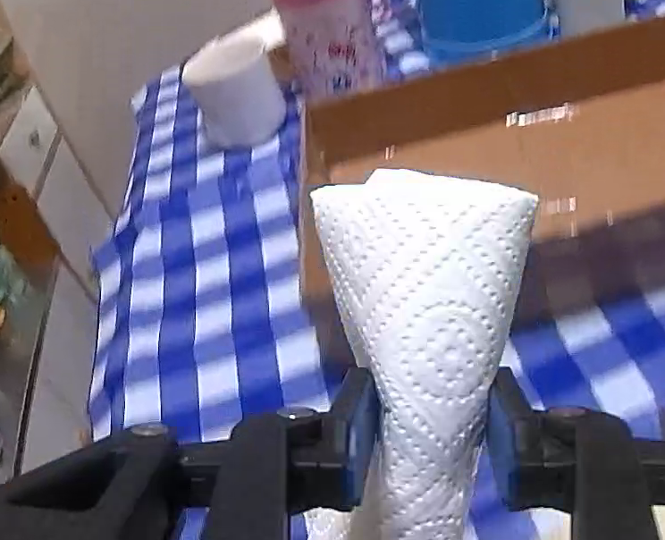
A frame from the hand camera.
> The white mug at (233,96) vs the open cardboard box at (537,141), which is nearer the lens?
The open cardboard box is the nearer one.
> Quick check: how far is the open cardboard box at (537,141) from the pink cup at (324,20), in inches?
I'd say 8.6 in.
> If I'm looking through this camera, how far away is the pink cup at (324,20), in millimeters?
563 mm.
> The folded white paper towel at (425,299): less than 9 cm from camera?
No
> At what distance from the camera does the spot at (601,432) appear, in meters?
It's roughly 0.095 m from the lens.
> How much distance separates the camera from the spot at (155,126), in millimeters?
Depth: 731 mm.
